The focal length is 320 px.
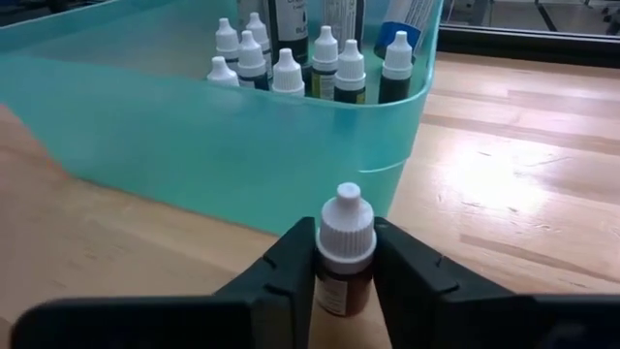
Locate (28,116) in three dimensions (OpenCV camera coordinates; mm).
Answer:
(-131, -27, 142)

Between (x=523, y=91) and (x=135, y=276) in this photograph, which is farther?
(x=523, y=91)

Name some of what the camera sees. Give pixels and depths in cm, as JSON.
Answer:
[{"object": "food coloring bottle", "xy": [345, 254], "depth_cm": 8.4}, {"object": "tray", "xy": [195, 145], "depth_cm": 11.8}]

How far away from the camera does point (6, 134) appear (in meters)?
0.212

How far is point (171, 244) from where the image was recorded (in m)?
0.134

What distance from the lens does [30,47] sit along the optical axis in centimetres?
14.4

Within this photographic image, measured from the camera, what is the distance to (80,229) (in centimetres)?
14.3

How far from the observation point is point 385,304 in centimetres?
8.6

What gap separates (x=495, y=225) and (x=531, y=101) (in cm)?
13.6

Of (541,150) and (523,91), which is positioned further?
(523,91)

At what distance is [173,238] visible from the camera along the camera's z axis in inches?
5.37

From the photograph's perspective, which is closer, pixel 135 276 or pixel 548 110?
pixel 135 276

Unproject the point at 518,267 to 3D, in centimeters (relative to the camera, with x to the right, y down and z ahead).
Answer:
(7.8, 3.5, 11.9)

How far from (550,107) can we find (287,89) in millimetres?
183

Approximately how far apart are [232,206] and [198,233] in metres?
0.021

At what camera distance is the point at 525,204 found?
0.144 m

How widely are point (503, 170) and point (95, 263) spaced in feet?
0.644

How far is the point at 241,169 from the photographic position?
11.8cm
